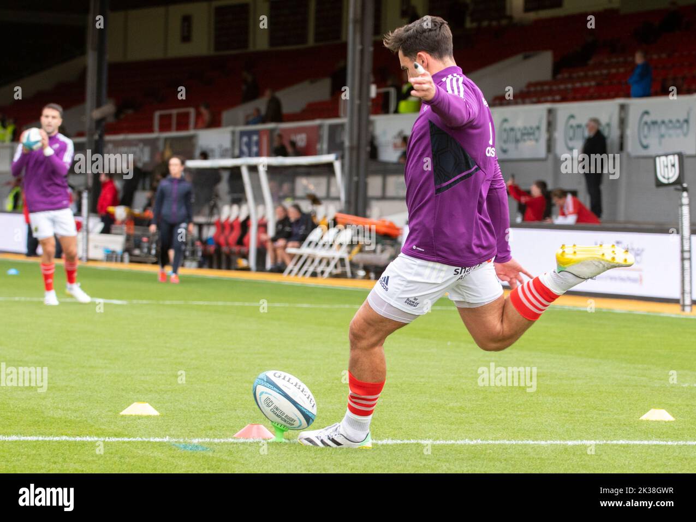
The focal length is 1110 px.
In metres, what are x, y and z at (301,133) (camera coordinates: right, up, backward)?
(-1.17, 3.21, -28.04)

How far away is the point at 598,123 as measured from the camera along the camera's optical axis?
847 inches

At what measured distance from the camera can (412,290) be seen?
5419 millimetres

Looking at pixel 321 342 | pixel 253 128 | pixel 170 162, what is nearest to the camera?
pixel 321 342

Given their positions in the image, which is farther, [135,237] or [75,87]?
[75,87]

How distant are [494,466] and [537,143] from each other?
743 inches

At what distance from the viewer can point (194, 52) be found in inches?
1691

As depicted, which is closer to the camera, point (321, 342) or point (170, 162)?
point (321, 342)

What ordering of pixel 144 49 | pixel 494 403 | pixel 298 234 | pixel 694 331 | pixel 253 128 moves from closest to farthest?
pixel 494 403, pixel 694 331, pixel 298 234, pixel 253 128, pixel 144 49

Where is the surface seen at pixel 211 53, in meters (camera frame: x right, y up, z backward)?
(-5.20, 7.92, -42.40)

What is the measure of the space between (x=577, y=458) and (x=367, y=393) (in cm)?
109

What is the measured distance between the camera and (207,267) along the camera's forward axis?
25.8 metres

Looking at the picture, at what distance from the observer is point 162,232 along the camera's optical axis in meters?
19.4

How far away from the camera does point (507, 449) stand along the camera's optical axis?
18.7 feet

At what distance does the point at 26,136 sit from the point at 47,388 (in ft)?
18.4

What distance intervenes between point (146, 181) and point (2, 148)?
7.85 m

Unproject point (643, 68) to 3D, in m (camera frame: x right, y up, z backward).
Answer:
(5.85, 3.81, -22.03)

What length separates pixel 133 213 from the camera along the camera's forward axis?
27.0m

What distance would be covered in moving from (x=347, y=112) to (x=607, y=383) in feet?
49.9

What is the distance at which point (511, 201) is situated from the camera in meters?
25.1

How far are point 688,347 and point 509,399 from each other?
4300mm

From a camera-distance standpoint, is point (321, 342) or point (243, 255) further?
point (243, 255)

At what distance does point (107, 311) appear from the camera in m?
13.3
